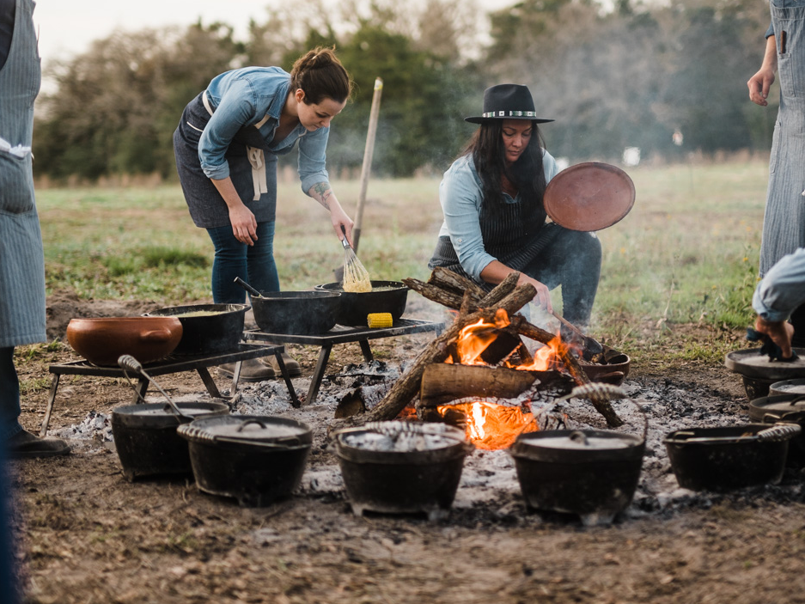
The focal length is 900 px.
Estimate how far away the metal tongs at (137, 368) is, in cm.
354.3
